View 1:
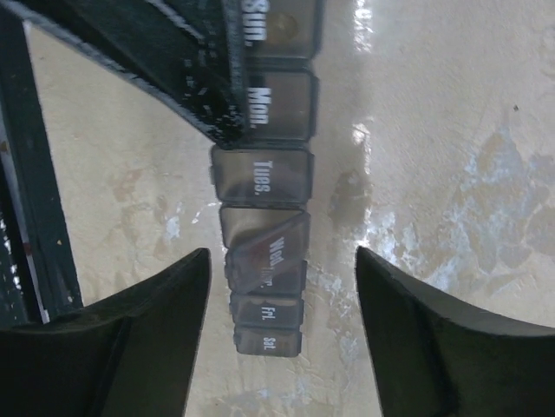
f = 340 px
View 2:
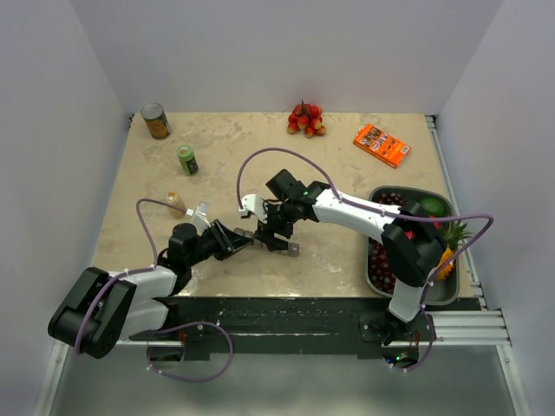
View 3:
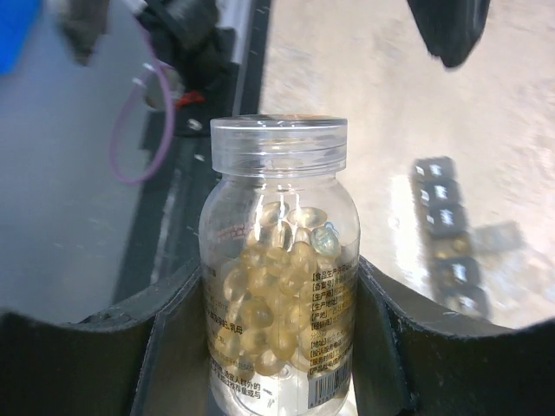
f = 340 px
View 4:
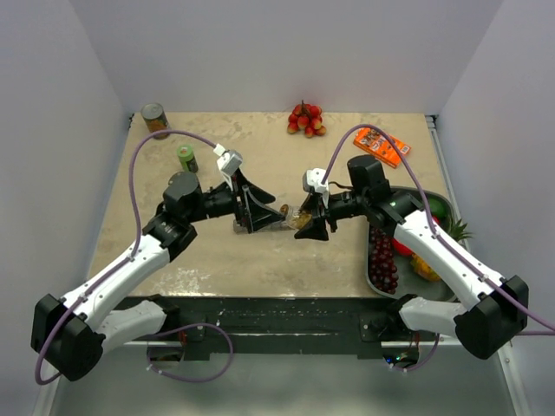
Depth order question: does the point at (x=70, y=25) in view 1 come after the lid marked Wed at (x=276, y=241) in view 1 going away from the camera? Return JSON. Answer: {"estimate": false}
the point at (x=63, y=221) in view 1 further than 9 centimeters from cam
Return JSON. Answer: {"estimate": true}
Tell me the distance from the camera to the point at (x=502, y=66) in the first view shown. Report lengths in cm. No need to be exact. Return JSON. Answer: {"estimate_cm": 18}
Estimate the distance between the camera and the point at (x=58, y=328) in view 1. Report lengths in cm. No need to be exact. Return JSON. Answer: {"estimate_cm": 6}
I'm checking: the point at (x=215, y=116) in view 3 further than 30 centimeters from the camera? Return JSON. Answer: {"estimate": true}
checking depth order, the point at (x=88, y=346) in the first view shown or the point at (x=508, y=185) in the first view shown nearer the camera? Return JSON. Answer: {"estimate": "point at (x=88, y=346) in the first view shown"}
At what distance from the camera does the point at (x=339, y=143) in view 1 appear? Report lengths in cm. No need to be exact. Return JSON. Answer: {"estimate_cm": 19}
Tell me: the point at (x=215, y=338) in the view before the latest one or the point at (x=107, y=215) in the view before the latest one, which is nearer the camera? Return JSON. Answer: {"estimate": "point at (x=215, y=338) in the view before the latest one"}
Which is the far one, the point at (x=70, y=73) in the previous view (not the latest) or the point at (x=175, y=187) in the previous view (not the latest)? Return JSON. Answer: {"estimate": "point at (x=70, y=73) in the previous view (not the latest)"}
